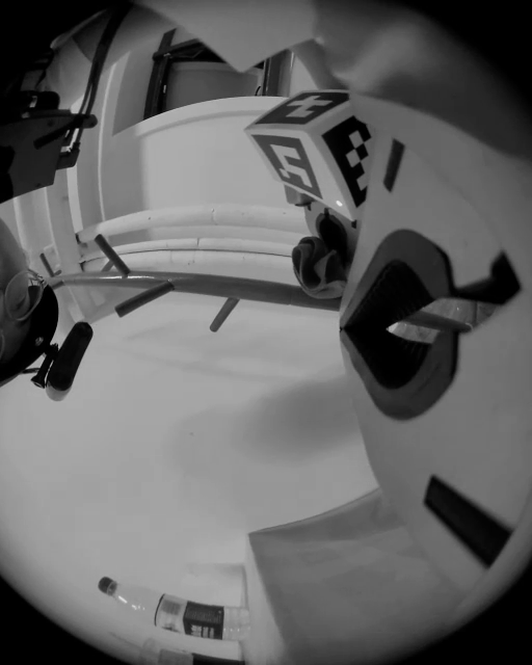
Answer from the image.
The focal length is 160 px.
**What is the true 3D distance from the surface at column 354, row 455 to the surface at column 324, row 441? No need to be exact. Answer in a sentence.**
From the surface at column 354, row 455 to the surface at column 324, row 441 it is 8 centimeters.

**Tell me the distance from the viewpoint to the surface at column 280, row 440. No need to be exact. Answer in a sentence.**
The distance from the camera to the surface at column 280, row 440 is 29 centimeters.

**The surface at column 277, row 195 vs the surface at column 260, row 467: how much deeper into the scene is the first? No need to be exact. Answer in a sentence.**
Subtracting the depth of the surface at column 260, row 467 from that of the surface at column 277, row 195 gives 21 centimeters.

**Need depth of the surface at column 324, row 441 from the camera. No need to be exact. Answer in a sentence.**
Seen from the camera, the surface at column 324, row 441 lies at a depth of 29 centimeters.

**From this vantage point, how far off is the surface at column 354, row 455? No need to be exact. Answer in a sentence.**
The distance from the camera to the surface at column 354, row 455 comes out to 27 centimeters.

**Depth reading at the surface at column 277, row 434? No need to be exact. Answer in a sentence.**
The surface at column 277, row 434 sits 30 centimeters from the camera.

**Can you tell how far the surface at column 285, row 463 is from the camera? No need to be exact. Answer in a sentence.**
The picture puts the surface at column 285, row 463 at a depth of 26 centimeters.

